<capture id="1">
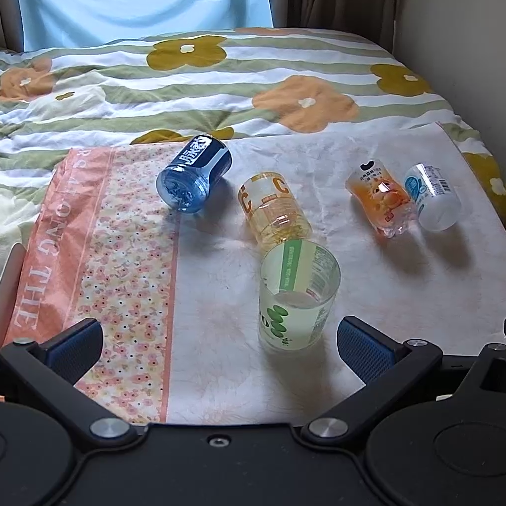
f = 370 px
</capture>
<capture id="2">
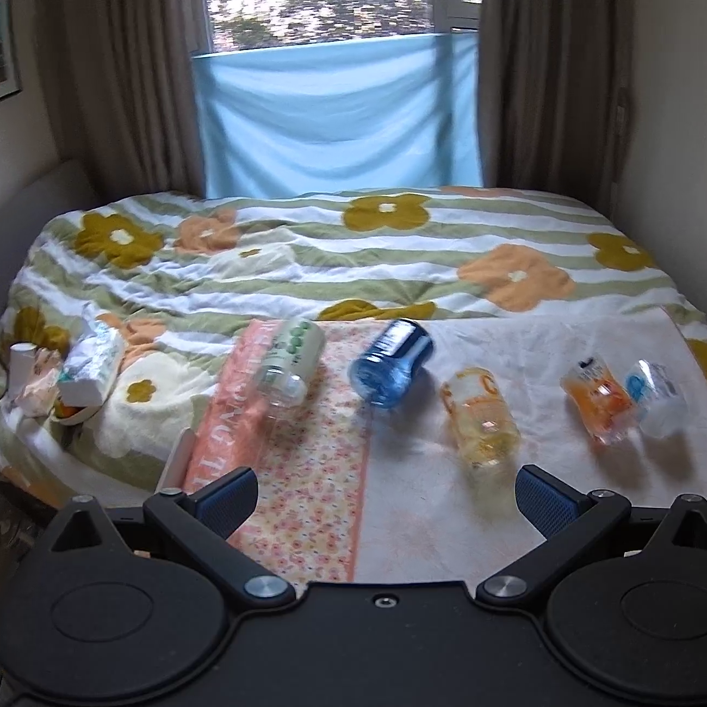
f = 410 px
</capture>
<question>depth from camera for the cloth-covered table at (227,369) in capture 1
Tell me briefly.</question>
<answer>It's about 33.1 cm away.</answer>
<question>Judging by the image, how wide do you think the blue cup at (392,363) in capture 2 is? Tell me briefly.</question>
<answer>Something like 5.9 cm.</answer>
